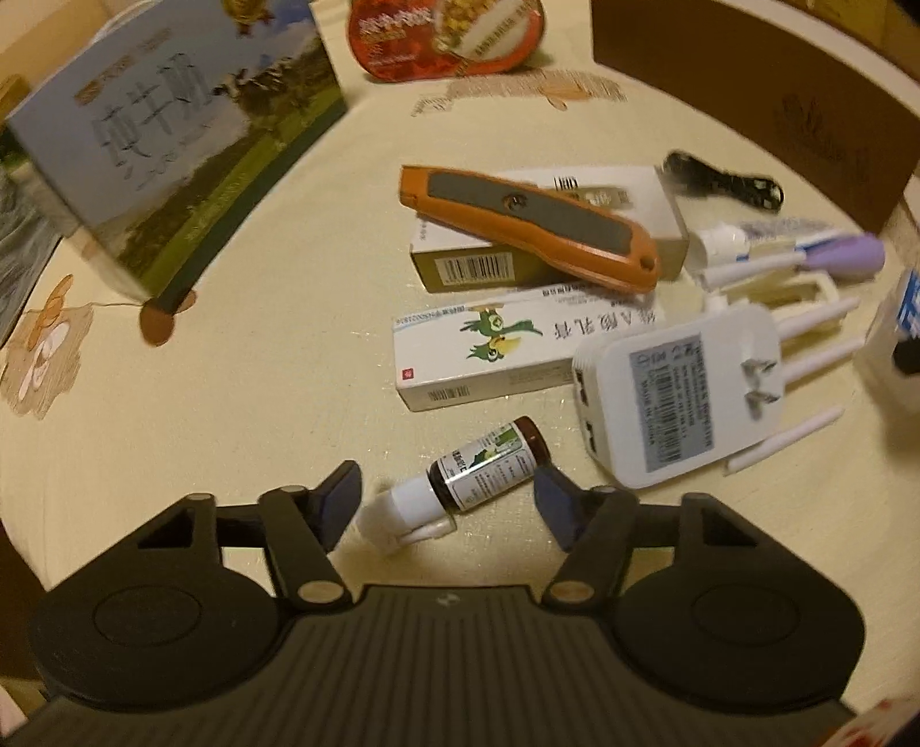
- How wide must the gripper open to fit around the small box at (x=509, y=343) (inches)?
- 1.8 in
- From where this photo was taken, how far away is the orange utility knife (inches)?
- Approximately 6.8 in.
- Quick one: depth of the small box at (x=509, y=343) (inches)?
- Close to 7.3 in.
